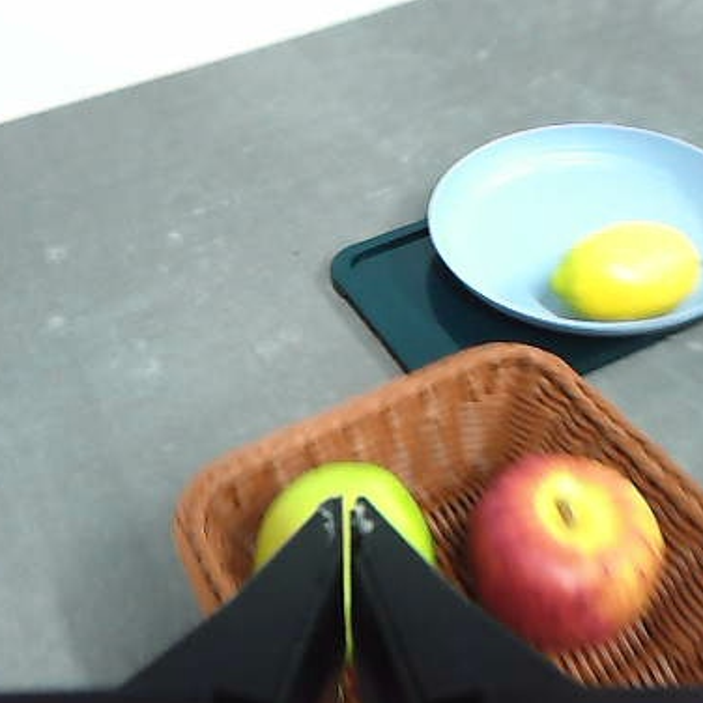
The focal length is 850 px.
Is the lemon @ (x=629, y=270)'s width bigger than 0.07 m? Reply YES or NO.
NO
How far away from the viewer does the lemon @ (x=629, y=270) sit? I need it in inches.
18.2
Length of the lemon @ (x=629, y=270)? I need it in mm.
80
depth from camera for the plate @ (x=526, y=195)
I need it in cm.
59.9
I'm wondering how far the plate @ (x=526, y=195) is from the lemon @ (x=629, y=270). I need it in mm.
155
